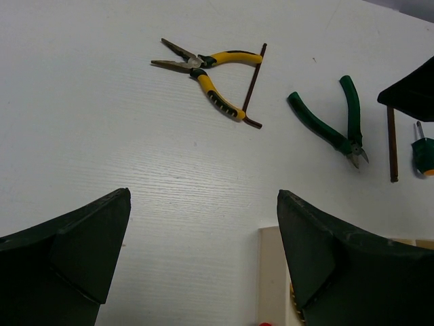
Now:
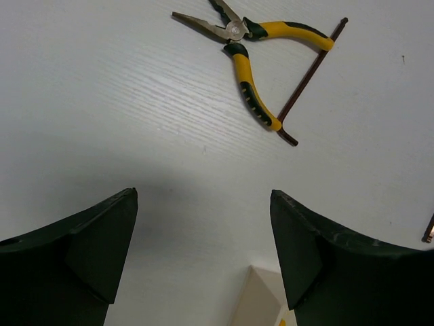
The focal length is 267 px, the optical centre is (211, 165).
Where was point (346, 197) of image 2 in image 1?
[314, 158]
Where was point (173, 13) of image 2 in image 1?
[152, 61]
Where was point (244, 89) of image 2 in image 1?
[211, 96]
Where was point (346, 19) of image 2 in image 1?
[265, 44]
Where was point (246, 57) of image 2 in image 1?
[206, 75]
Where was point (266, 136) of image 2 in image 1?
[236, 126]
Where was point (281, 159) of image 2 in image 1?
[254, 139]
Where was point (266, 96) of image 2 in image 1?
[228, 99]
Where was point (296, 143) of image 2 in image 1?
[260, 126]
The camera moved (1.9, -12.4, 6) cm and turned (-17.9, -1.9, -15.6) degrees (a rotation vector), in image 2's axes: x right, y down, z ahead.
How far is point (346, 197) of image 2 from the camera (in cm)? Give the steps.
Match in image 1: (314, 158)
Lens distortion: small
Without the rotation = (314, 158) rotated by (17.9, 1.9, 15.6) degrees = (339, 103)
Parallax in y = 103 − 197 = -94 px
Pixels from centre = 103 − 165 = -62 px
Depth = (focal length × move down − pixels from centre × move ahead) ÷ parallax = (267 × (-12.4) − (-62) × 6) ÷ (-94) = (-3310.8 − (-372)) ÷ (-94) = -2938.8 ÷ (-94) = 31.3 cm
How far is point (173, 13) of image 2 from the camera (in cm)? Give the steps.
Match in image 1: (152, 61)
Lens distortion: small
Without the rotation = (152, 61) rotated by (17.9, 1.9, 15.6) degrees = (199, -65)
Parallax in y = -65 − 13 = -78 px
Pixels from centre = -65 − 165 = -230 px
Depth = (focal length × move down − pixels from centre × move ahead) ÷ parallax = (267 × (-12.4) − (-230) × 6) ÷ (-78) = (-3310.8 − (-1380)) ÷ (-78) = -1930.8 ÷ (-78) = 24.8 cm
